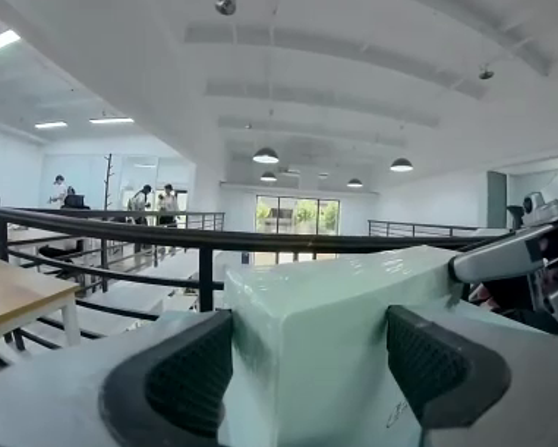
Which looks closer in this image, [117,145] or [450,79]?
[450,79]

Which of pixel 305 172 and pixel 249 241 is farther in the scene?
pixel 305 172

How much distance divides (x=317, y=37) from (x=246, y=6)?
116.0 centimetres

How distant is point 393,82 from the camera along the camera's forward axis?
3.420m

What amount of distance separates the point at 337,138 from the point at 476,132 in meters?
3.517

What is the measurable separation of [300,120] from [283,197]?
7.569 feet

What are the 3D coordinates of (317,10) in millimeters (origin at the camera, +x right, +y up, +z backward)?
(414, 2839, -2176)

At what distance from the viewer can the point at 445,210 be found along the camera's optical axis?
480.8 centimetres

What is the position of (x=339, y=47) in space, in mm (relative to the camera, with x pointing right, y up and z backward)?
(881, 2802, -2809)

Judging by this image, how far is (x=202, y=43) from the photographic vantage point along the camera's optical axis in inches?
112.95

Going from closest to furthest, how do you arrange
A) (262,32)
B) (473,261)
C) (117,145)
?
(473,261), (262,32), (117,145)

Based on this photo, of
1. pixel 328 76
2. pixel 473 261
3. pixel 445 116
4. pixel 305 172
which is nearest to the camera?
pixel 473 261

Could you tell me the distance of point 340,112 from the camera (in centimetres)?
468.4

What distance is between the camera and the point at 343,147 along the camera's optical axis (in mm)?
6317

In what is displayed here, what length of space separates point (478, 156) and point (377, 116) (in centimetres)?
259.5

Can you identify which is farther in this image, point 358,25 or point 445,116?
point 445,116

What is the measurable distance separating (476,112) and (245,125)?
5.778 meters

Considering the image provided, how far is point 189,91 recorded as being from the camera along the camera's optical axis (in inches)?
147.83

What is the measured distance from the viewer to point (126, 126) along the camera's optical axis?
15.255 feet

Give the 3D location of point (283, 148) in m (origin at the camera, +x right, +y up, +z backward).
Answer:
(0.102, 2.265, -6.479)

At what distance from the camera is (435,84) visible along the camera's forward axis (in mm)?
3072

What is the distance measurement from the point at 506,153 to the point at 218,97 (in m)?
6.238

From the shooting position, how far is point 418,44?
7.699 feet
